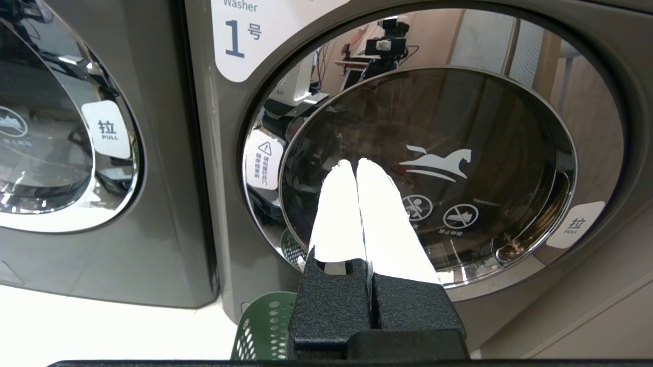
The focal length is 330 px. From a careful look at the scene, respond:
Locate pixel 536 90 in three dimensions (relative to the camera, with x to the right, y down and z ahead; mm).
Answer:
(233, -106, 372)

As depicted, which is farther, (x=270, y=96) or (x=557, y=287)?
(x=557, y=287)

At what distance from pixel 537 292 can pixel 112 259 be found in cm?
88.6

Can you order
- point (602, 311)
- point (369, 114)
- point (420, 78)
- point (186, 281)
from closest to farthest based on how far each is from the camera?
point (420, 78)
point (369, 114)
point (602, 311)
point (186, 281)

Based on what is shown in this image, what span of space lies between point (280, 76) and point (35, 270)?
0.797m

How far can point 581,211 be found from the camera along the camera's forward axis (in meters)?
0.486

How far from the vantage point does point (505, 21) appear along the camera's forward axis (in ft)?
1.061

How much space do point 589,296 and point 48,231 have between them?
1054 millimetres

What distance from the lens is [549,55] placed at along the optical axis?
0.342 m

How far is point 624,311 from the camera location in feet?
1.957

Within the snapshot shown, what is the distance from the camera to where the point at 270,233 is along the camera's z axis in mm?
585

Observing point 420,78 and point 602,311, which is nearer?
point 420,78

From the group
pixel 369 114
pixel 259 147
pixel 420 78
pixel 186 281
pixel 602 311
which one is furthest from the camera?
pixel 186 281

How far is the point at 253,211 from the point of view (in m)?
0.553

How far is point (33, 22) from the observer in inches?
15.81

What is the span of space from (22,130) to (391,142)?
1.850 ft

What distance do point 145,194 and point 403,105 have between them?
1.544 ft

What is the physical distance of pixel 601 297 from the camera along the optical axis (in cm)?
61.1

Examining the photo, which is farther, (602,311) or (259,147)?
(602,311)

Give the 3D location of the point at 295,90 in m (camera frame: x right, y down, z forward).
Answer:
(-0.041, -0.114, 0.403)

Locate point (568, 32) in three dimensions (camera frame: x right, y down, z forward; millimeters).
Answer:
(235, -150, 326)

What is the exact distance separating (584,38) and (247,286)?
70.3 cm

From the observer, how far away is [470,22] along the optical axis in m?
0.328
